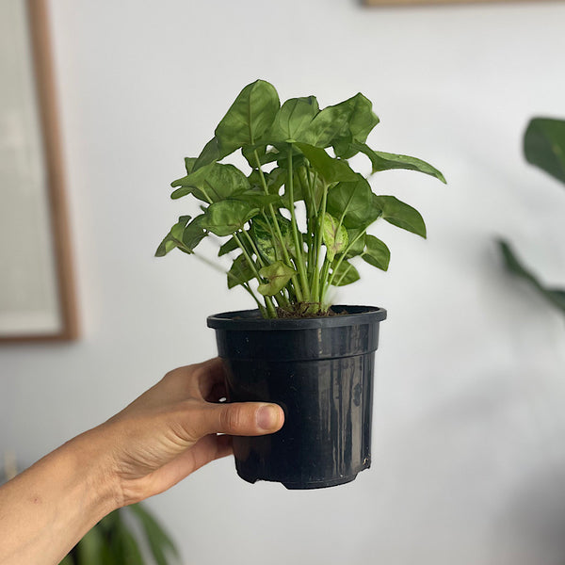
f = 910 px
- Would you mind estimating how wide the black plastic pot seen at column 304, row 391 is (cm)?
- Just about 12.0 centimetres.
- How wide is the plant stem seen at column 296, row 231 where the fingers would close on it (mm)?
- I'd put it at 4 millimetres.
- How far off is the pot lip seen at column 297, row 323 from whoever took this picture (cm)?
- The pot lip seen at column 297, row 323 sits about 62.1 centimetres away.
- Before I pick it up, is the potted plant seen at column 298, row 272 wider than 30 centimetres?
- no
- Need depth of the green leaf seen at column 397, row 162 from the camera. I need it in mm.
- 629 millimetres from the camera.
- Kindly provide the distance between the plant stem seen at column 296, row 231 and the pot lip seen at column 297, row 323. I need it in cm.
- 7.3 centimetres or so.
